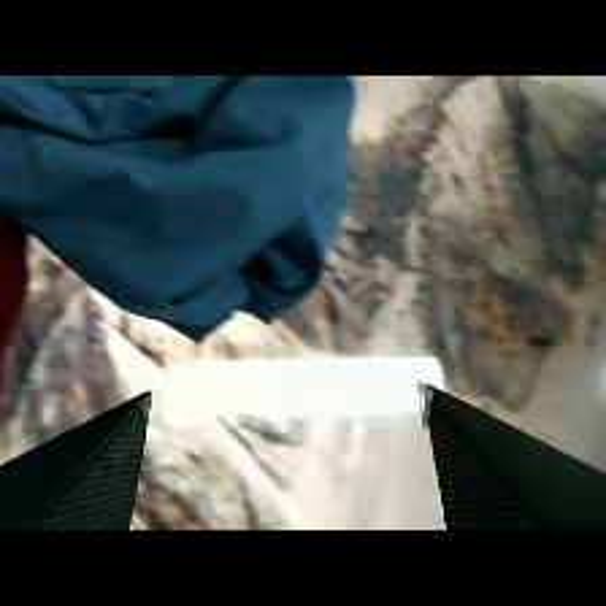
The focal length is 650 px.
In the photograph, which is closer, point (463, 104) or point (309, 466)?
point (309, 466)

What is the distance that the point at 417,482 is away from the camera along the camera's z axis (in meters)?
0.406

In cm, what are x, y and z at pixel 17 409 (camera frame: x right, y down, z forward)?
(-14.4, 5.3, 35.3)

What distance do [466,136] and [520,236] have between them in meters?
0.094

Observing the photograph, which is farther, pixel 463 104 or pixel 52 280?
pixel 463 104

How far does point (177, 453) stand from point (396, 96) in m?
0.331

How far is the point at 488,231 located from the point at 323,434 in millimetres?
219

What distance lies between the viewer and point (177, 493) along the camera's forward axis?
362 millimetres

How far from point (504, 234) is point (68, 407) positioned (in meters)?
0.348

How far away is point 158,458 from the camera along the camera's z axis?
1.201 ft

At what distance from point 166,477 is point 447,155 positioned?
0.332 metres

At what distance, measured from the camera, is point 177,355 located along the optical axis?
391 mm

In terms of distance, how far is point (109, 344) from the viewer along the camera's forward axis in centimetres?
38.0

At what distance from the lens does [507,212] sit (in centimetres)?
51.8

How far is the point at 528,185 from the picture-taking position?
533 mm

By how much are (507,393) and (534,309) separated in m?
0.076

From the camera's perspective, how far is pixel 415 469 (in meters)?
0.410

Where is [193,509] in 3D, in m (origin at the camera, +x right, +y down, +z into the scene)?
(-0.049, 0.110, 0.362)

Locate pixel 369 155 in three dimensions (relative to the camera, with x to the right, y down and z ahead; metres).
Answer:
(0.066, -0.120, 0.492)

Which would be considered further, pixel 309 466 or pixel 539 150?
pixel 539 150

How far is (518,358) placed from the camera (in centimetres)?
47.0
